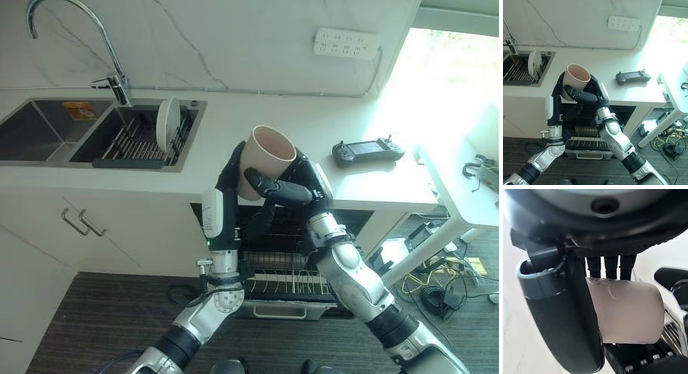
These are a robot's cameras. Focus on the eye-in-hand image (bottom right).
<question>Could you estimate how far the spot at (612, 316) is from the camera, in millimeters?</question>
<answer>The camera is 104 millimeters from the spot at (612, 316).</answer>
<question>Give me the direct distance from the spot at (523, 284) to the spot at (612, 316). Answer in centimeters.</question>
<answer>Best guess: 7.5 centimeters.</answer>
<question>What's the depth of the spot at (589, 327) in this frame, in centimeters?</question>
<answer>The depth is 7.5 centimeters.</answer>
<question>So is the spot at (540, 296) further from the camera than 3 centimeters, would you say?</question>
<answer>Yes.</answer>
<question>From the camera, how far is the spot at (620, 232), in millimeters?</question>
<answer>The depth is 55 millimeters.</answer>
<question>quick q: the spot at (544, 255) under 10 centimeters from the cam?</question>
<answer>Yes.</answer>
